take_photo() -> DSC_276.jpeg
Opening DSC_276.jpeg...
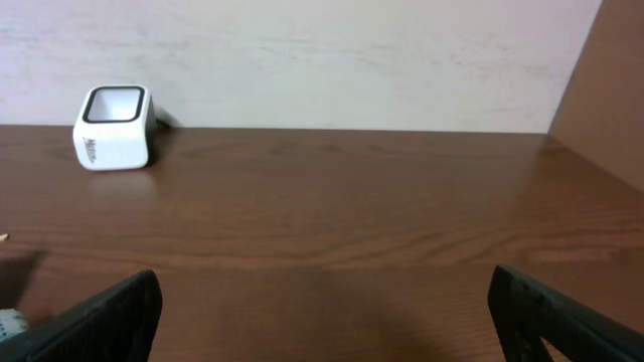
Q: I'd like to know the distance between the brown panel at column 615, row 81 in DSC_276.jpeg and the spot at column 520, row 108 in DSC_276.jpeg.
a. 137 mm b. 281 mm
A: a
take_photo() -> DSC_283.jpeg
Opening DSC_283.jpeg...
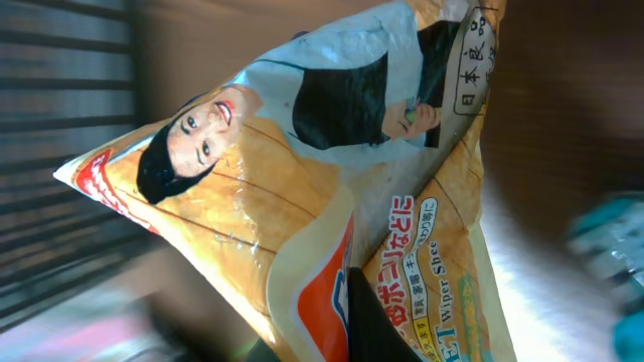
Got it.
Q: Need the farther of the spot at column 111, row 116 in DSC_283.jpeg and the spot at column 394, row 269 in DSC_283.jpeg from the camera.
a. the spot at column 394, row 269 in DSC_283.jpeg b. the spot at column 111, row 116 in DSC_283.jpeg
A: b
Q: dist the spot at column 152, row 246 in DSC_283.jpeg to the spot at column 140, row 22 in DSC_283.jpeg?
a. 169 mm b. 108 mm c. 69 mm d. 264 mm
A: d
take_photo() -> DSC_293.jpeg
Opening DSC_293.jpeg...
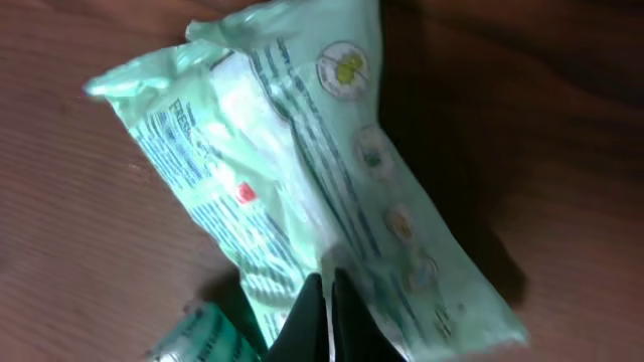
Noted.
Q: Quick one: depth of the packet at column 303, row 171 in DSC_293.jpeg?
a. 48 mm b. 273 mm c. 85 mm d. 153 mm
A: c
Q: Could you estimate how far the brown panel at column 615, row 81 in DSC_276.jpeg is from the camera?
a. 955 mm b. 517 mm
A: b
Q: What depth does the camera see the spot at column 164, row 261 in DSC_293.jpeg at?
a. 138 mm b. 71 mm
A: a
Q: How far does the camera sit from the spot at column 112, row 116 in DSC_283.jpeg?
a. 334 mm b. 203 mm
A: a
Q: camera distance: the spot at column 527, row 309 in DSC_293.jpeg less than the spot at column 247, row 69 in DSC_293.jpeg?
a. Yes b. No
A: b
